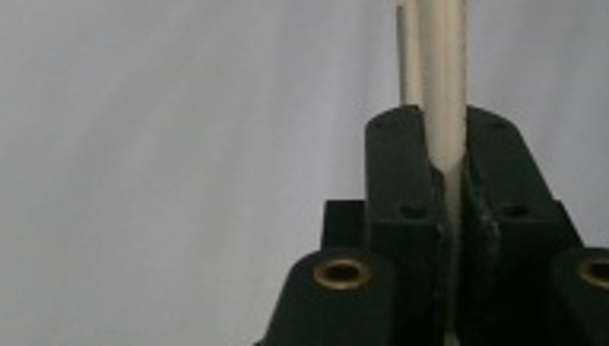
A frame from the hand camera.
How much distance separates the camera from the surface at 90,315? (Unit: cm) Digits only.
Answer: 21.3
Work out which of the surface at 157,277 and the surface at 369,226 is closer to the camera.
Answer: surface at 369,226
For the surface at 45,265 and the surface at 429,331, whose distance to the camera is larger?
Answer: surface at 45,265
I need to know if the surface at 261,192 is closer than 30 centimetres to the camera. Return a boolean.
Answer: True
